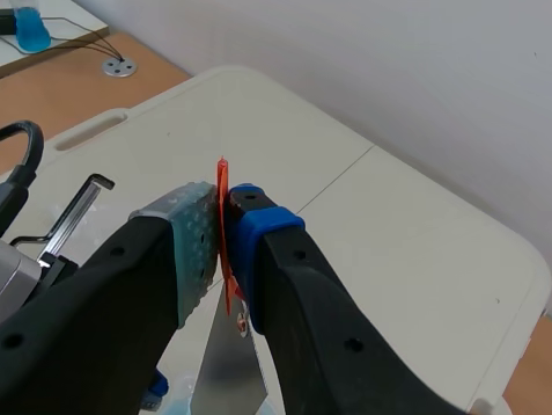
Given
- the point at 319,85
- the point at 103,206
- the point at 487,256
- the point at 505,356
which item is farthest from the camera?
the point at 319,85

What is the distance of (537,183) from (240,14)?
0.57m

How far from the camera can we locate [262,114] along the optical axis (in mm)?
639

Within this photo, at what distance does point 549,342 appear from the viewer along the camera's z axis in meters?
0.74

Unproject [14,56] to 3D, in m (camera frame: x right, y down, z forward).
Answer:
(-0.571, -0.329, 0.954)

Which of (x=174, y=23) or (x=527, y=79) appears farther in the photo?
(x=174, y=23)

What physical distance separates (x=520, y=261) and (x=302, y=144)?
30.1 cm

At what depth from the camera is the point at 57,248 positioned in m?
0.24

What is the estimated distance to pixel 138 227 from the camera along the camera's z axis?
3.81 inches

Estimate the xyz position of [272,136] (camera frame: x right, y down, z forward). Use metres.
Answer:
(-0.005, -0.097, 0.614)

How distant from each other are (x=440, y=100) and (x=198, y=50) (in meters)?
0.53

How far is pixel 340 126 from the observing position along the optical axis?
0.65 metres

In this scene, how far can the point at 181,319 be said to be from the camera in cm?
11.1

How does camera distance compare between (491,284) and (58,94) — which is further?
(58,94)

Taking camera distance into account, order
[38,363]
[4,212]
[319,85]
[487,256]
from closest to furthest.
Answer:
1. [38,363]
2. [4,212]
3. [487,256]
4. [319,85]

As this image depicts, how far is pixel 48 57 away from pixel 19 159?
0.32 metres

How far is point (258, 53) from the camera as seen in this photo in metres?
0.85

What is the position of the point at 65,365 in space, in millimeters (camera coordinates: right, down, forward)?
(-31, 23, 66)

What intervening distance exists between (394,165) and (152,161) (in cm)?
31.6

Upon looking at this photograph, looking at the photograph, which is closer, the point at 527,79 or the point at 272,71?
the point at 527,79

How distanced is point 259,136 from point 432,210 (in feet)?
0.79

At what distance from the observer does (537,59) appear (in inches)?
21.68

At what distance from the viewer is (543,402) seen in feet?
2.23
